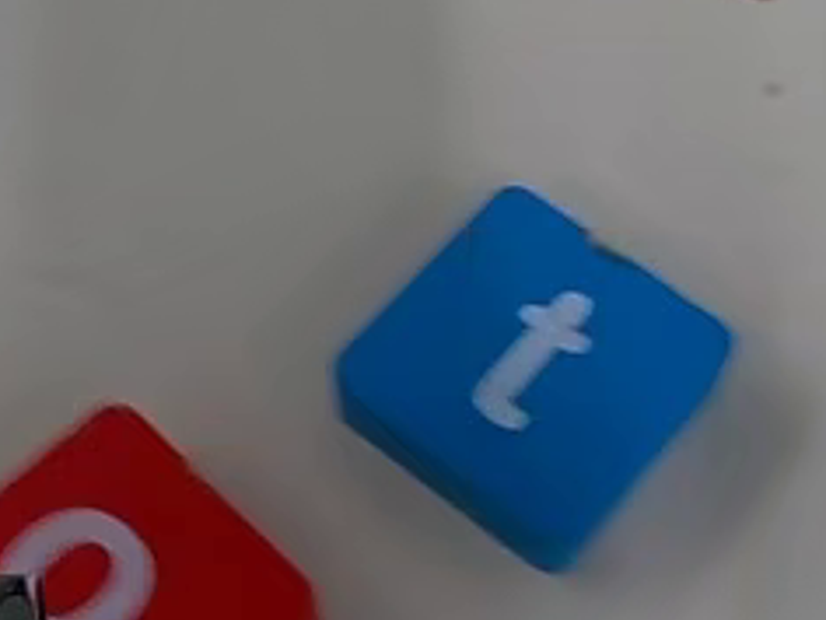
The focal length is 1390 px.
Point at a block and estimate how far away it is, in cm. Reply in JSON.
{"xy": [540, 366], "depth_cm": 15.6}
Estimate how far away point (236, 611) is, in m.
0.14
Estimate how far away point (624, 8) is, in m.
0.19
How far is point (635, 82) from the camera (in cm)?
18.5
